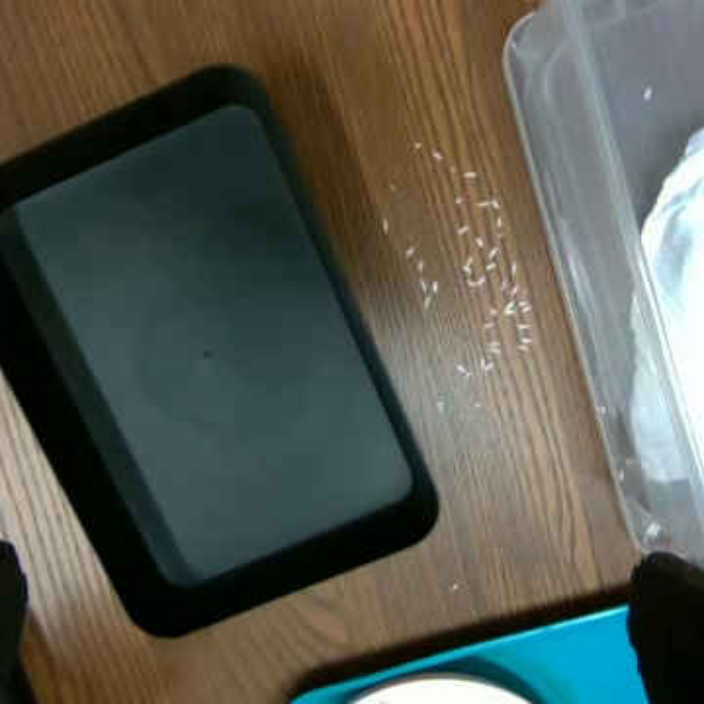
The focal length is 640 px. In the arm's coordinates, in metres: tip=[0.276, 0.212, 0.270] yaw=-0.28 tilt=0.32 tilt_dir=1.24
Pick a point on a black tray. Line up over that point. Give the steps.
Black tray: pixel (139, 257)
Going straight down, the gripper lands at: (321, 348)
Gap right in the image ≈ -0.105 m
Gap up in the image ≈ 0.051 m
Image right, in the arm's axes = (cos(yaw), sin(yaw)) = (cos(-0.28), sin(-0.28)) = (0.961, -0.276)
Image up, in the arm's axes = (-sin(yaw), cos(yaw)) = (0.276, 0.961)
Move = gap right · image right + gap up · image up = -0.105 · (0.961, -0.276) + 0.051 · (0.276, 0.961) = (-0.087, 0.078) m
Target = tip + move = (0.276, 0.212) + (-0.087, 0.078) = (0.189, 0.290) m
Distance to move = √((-0.087)² + 0.078²) = 0.117 m
Lined up before moving (within 0.02 m)? 0.117 ≥ 0.02, so no
